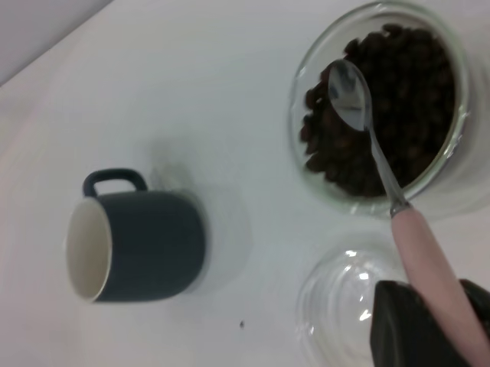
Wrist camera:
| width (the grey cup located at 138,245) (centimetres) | 11 |
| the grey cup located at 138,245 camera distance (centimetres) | 34 |
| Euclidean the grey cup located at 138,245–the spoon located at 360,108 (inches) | 8 |
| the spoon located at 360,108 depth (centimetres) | 21 |
